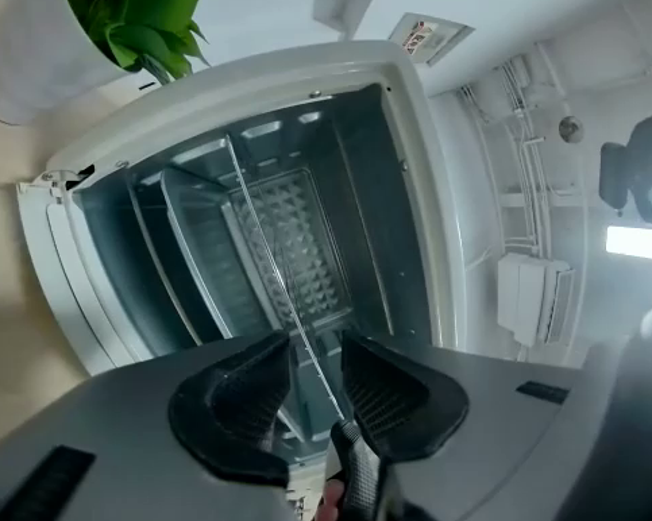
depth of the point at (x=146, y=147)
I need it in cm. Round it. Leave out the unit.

8

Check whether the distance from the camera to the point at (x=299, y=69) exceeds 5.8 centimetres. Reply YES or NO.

YES

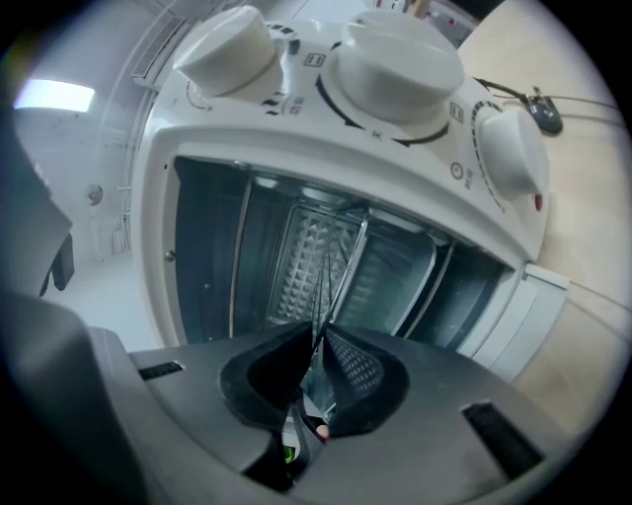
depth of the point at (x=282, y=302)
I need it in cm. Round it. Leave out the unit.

34

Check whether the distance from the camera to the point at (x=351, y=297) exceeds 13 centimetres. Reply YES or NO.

YES

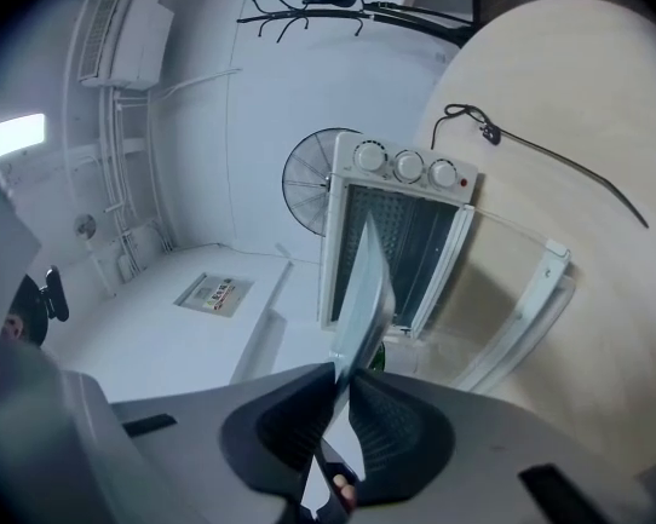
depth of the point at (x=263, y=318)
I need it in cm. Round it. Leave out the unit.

129

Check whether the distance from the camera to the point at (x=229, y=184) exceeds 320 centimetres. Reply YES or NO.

NO

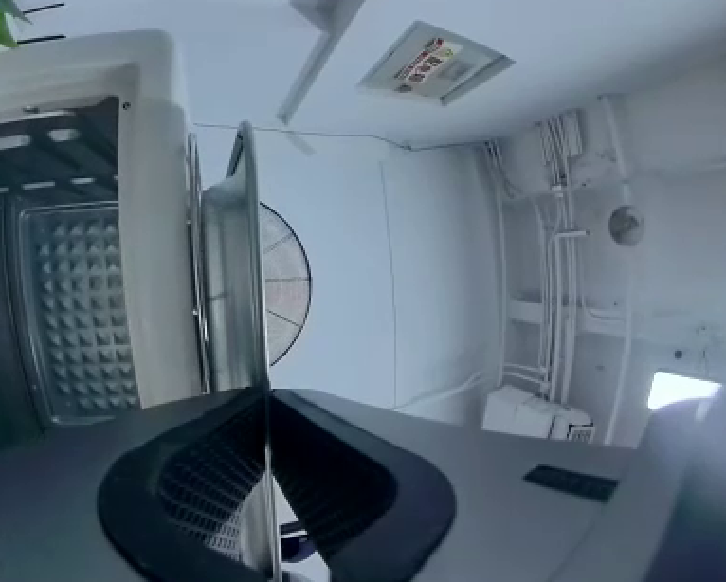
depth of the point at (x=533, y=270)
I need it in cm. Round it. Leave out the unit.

221

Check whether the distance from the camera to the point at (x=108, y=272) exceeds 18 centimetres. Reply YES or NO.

YES

